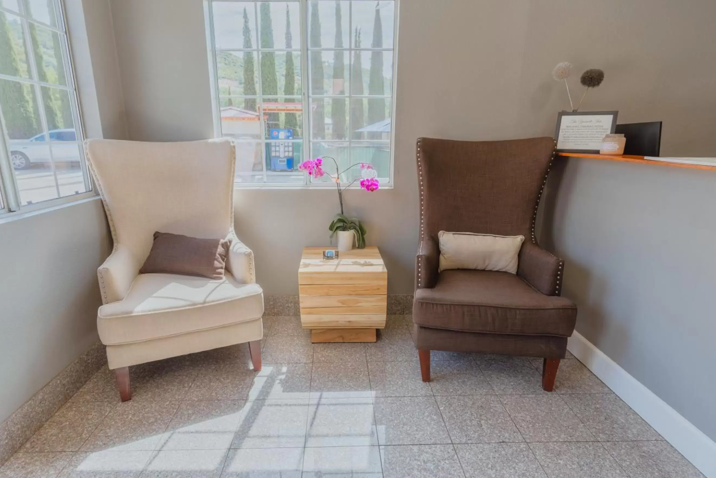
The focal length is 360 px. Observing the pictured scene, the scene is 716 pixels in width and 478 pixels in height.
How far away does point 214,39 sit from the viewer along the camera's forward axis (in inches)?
92.0

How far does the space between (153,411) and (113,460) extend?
28cm

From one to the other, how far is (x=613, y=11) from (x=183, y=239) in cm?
293

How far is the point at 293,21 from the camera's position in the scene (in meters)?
2.33

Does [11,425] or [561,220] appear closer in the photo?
[11,425]

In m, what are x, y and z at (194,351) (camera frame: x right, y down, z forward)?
(-0.83, 0.57, 1.80)

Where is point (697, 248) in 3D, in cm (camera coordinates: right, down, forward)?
(131, 3, 144)

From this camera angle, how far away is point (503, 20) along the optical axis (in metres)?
2.27

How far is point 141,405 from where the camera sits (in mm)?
1706

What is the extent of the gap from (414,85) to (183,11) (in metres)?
1.51

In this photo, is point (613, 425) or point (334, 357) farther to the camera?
point (334, 357)

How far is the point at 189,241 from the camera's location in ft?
6.71

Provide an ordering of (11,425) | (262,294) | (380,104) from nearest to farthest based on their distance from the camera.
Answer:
(11,425) < (262,294) < (380,104)

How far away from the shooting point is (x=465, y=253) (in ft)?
7.05

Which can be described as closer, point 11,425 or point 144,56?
point 11,425

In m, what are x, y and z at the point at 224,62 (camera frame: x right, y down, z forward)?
(-0.90, -1.18, 2.37)

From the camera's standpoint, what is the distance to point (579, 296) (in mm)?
2116

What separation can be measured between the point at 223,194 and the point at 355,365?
4.30 ft

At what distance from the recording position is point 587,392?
1.87 meters

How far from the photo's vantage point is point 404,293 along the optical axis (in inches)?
106

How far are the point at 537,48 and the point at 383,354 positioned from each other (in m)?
2.13

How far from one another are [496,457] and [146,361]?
1.63 metres

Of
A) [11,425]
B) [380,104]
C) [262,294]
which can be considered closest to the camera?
[11,425]
